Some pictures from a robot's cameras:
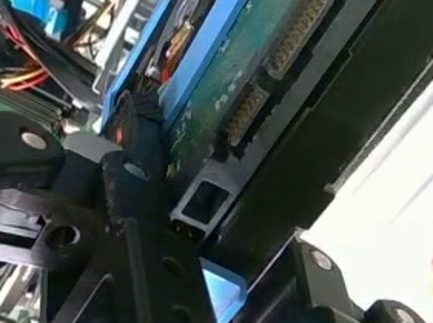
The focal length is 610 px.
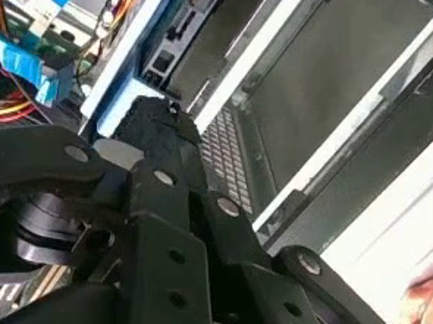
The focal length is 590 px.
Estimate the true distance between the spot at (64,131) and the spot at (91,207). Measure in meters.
They're about 0.018 m apart.
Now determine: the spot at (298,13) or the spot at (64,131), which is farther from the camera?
That would be the spot at (298,13).
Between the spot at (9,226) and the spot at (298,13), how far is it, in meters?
0.284 m or so.
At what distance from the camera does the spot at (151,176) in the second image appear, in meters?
The spot at (151,176) in the second image sits about 0.129 m away.
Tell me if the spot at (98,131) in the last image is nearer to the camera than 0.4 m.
Yes.
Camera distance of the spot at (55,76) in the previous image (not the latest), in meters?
The spot at (55,76) in the previous image (not the latest) sits about 0.299 m away.
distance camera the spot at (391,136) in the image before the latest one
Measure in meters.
0.431 m or so.
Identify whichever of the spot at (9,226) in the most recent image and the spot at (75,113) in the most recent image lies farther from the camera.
Probably the spot at (75,113) in the most recent image.
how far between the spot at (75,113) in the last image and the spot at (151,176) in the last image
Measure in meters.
They're about 0.172 m apart.
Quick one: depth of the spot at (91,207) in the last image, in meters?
It's roughly 0.111 m from the lens.
